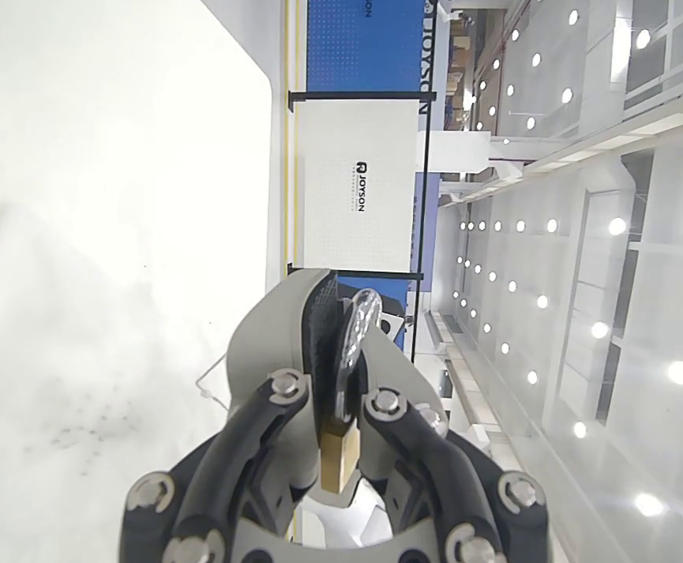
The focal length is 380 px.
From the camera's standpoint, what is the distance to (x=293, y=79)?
314.8 centimetres

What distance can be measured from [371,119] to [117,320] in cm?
315.2

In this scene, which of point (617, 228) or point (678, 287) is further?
point (617, 228)

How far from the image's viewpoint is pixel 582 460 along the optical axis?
450.0 centimetres

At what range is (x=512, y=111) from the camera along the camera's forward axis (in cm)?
654.8

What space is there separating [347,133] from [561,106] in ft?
12.622

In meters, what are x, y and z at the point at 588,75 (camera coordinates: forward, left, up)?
(4.552, -2.993, 2.502)

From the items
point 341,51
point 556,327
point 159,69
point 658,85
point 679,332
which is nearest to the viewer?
point 159,69

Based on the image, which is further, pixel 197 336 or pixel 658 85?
pixel 658 85

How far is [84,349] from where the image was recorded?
294 mm

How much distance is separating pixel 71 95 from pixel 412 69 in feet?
10.687

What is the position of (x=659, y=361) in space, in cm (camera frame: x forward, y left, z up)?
(361.0, -321.4, -79.6)

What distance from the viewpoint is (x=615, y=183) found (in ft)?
14.550

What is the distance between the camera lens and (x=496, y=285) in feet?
22.861

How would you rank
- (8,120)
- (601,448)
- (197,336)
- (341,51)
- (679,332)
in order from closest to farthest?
(8,120), (197,336), (341,51), (679,332), (601,448)

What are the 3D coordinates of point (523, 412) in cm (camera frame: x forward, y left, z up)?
(601.3, -299.8, -215.5)

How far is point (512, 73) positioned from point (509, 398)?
558.0cm

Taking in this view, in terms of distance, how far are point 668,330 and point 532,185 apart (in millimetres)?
3190

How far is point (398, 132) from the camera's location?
10.253 ft

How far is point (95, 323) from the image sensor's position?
30.5 cm

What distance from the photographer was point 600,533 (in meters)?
4.107

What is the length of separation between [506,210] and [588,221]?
1968 millimetres
